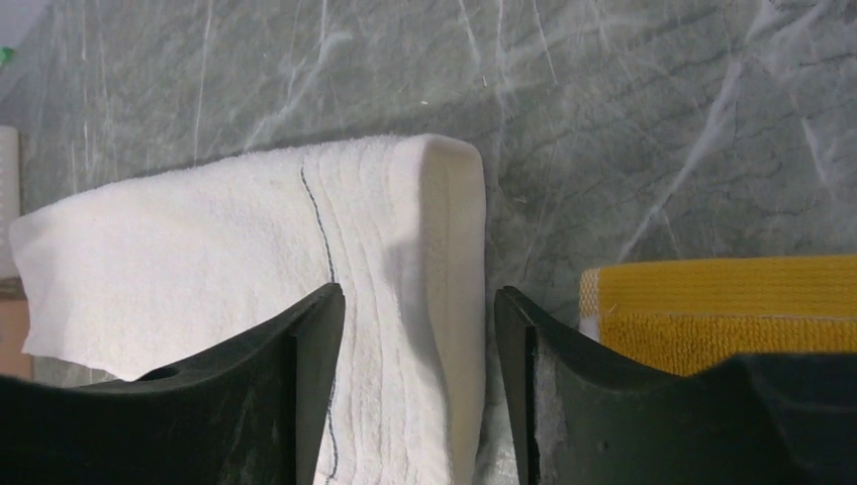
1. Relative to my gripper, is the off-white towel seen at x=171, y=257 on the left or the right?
Left
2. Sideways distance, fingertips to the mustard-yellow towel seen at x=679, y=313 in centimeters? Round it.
7 cm right
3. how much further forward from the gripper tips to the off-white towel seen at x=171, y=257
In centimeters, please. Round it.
9 cm
